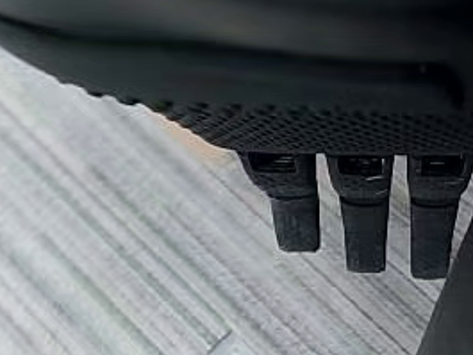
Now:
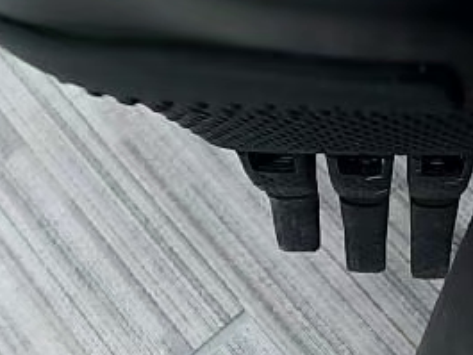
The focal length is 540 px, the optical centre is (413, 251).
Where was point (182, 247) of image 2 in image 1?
[162, 271]
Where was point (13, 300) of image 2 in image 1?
out of view
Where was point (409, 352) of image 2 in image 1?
out of view
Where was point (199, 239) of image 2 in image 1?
[177, 262]
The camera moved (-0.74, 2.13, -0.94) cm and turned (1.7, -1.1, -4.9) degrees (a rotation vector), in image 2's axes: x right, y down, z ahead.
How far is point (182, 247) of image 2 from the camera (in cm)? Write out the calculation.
Match in image 1: (162, 271)
Lens distortion: small
With the camera's turn undone = (162, 271) rotated by (-1.7, 1.1, 4.9) degrees = (173, 266)
Disparity in y = 266 - 247 = 19 px
Pixels from centre = 266 - 251 = 15 px
Depth = (focal length * move down - pixels from centre * move ahead) / disparity = (540 * 2.13 - 15 * (-0.94)) / 19 = (1150.2 - (-14.1)) / 19 = 1164.3 / 19 = 61.3 cm
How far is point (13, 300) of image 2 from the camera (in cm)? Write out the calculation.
Match in image 1: out of view, so can't triangulate
Depth by eye: about 60.7 cm
